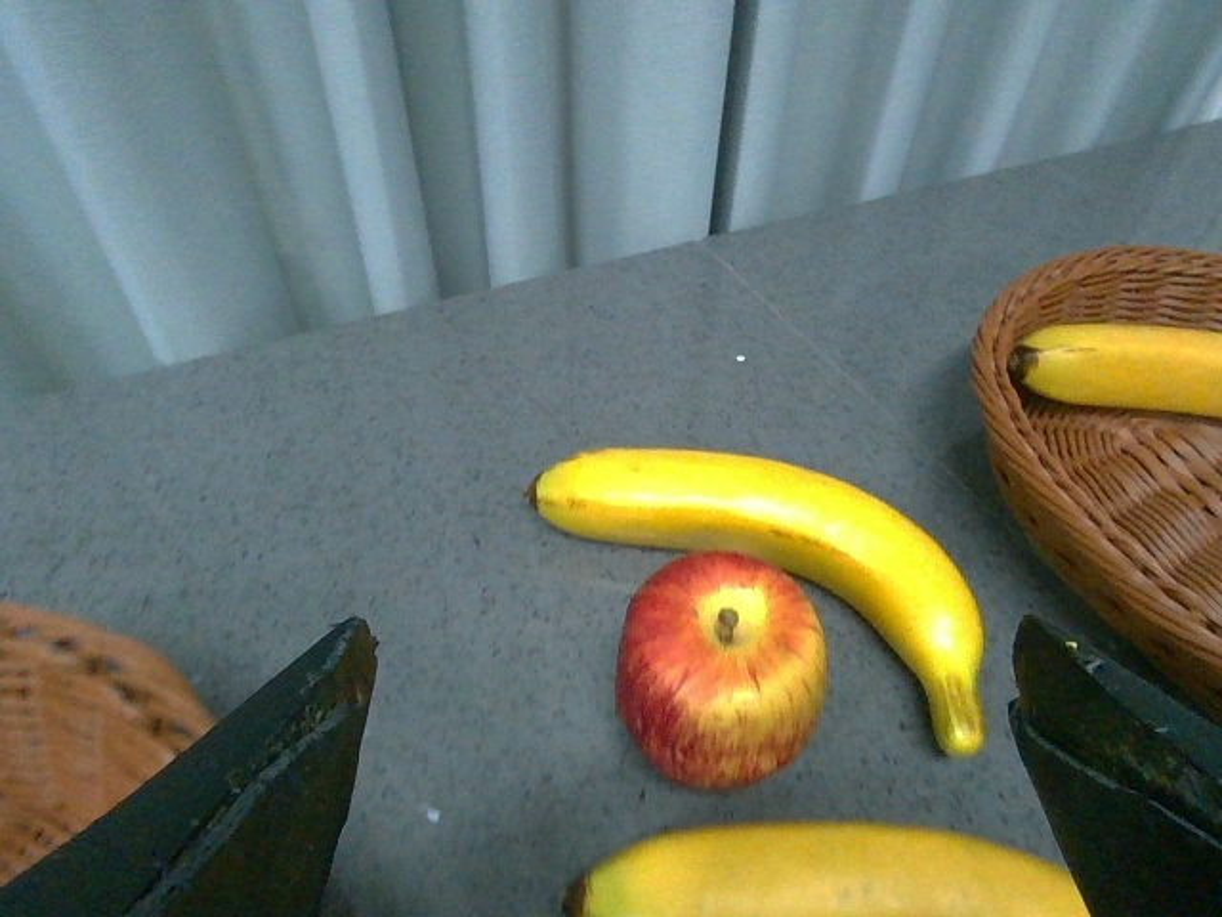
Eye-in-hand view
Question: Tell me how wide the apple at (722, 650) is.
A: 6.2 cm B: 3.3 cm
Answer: A

